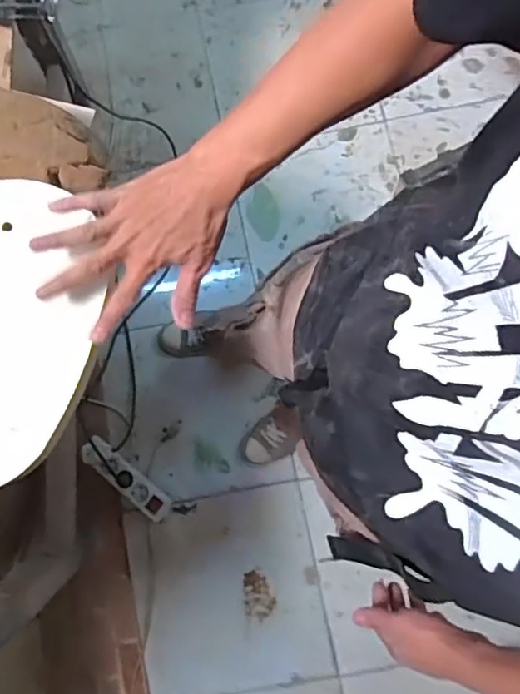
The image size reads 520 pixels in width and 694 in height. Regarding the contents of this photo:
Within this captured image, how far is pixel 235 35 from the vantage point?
58.77 inches

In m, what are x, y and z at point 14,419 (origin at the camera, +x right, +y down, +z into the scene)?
(-0.229, 0.062, 0.530)

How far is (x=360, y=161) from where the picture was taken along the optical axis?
4.733 ft

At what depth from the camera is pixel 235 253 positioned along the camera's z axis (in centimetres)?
140.1

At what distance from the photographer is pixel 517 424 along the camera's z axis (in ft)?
0.919

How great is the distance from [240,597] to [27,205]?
3.503ft

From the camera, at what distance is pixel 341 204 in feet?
4.756

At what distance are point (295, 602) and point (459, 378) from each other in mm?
1154

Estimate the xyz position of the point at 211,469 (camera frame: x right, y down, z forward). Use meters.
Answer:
(-0.124, 0.260, 1.373)

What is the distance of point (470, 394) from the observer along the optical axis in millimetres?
322

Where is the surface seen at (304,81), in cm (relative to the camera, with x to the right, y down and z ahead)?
(2.8, -19.6, 42.4)

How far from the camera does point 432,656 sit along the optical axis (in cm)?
63.1

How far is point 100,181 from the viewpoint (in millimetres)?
593

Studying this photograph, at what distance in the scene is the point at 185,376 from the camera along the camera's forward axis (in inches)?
54.79

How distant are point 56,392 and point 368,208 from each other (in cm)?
110.1
